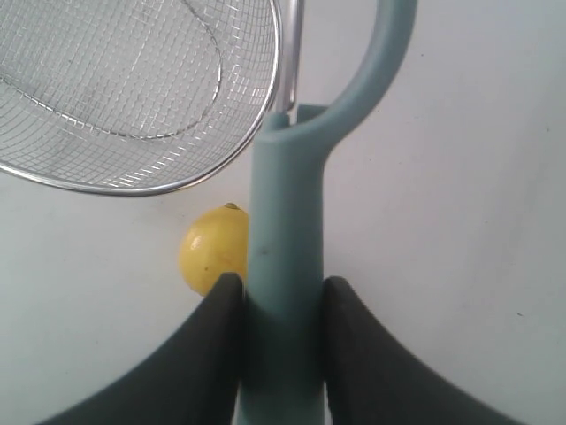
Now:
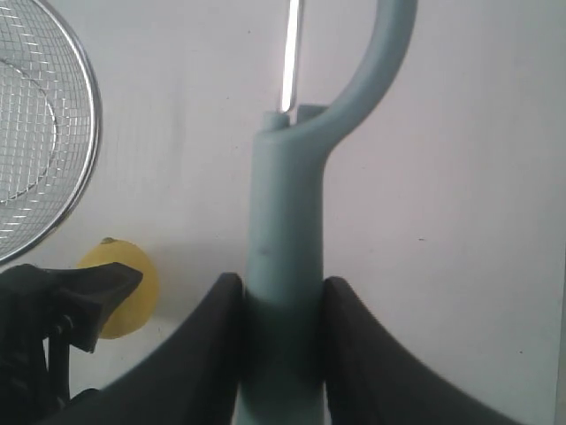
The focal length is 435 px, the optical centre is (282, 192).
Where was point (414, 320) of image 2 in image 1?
[492, 392]
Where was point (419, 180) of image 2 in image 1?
[548, 254]
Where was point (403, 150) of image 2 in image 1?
[542, 218]
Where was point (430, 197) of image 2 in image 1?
[553, 275]
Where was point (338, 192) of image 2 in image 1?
[460, 237]
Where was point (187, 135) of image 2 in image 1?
hidden
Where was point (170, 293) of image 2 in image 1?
hidden
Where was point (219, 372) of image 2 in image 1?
on the gripper
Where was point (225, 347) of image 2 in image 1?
on the gripper
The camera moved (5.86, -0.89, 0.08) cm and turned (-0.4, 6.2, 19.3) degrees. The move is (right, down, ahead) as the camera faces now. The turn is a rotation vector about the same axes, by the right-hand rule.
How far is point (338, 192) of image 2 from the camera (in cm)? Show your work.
In image 1: (460, 237)
Lens distortion: small
With the camera's turn undone = (460, 237) rotated by (0.4, -6.2, -19.3) degrees = (412, 181)
Disparity in x = 412 - 338 = 74 px
Pixels from centre = 412 - 282 = 130 px
Depth = (focal length × move right - pixels from centre × move ahead) / disparity = (435 × 5.86 - 130 × 0.08) / 74 = (2549.1 - 10.4) / 74 = 2538.7 / 74 = 34.3 cm
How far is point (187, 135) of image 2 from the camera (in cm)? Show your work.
In image 1: hidden, so can't triangulate
Estimated depth ≈ 34.0 cm
